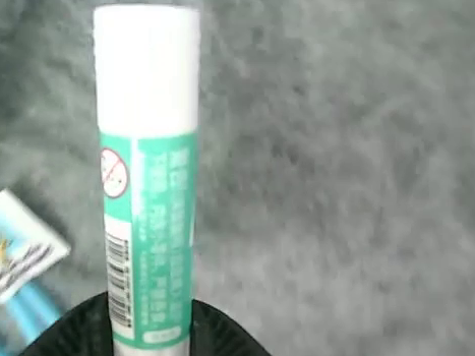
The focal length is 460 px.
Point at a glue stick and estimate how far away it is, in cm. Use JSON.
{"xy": [146, 189], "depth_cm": 9.5}
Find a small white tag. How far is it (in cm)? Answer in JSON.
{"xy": [2, 257], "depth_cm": 14.9}
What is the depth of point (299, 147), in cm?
14.0
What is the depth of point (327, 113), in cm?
13.6
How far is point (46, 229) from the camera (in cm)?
14.8
